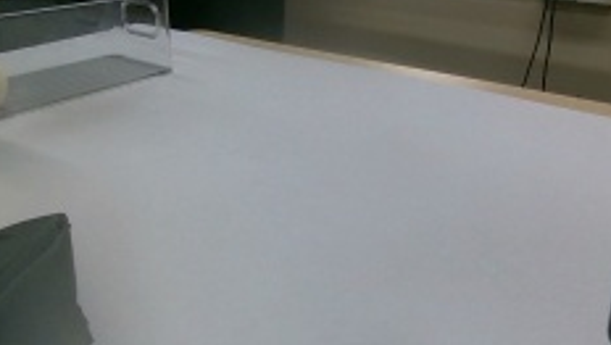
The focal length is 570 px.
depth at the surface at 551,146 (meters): 0.374
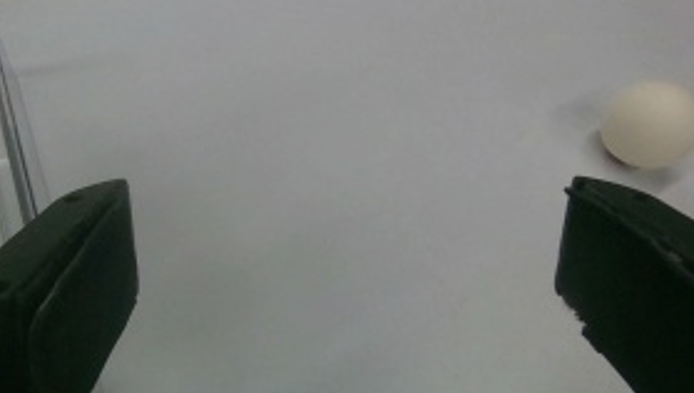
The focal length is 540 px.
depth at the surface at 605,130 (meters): 0.261
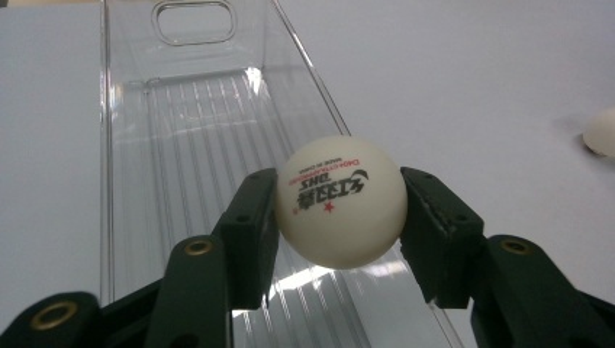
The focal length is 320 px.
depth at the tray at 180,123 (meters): 0.226
